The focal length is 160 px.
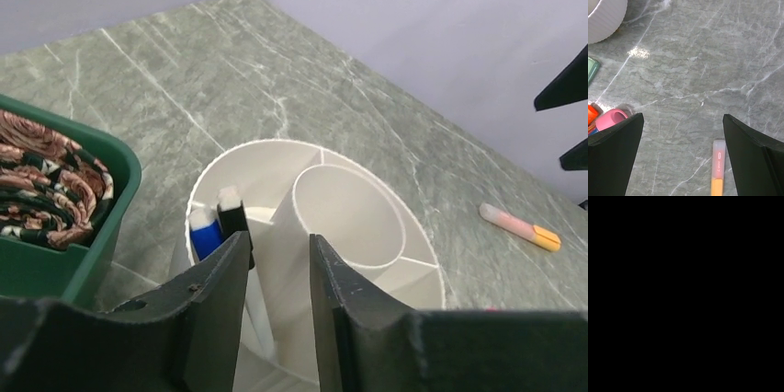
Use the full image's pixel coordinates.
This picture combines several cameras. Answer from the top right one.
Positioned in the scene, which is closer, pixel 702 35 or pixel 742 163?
pixel 742 163

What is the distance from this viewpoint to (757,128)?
0.31 meters

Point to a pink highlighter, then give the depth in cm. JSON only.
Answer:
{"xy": [611, 119], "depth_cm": 25.4}

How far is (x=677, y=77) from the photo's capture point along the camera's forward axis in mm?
290

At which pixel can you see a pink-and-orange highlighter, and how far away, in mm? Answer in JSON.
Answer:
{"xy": [717, 171], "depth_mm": 304}

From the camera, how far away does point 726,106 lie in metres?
0.30

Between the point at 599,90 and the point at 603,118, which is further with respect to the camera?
the point at 599,90

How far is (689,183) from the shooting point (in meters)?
0.32

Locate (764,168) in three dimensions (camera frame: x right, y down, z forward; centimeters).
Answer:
(3.3, 3.0, 6.8)

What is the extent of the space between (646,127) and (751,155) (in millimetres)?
245

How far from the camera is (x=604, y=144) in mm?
83

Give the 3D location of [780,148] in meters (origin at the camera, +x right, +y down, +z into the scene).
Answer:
(0.041, 0.022, 0.069)

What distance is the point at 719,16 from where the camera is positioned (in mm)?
279

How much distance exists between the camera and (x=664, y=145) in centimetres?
30.6

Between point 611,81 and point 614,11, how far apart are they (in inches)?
4.72

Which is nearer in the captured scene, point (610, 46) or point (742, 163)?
point (742, 163)

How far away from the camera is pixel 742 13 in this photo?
28.0cm

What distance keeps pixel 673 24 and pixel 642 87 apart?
0.402 ft

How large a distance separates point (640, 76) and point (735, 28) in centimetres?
18.9
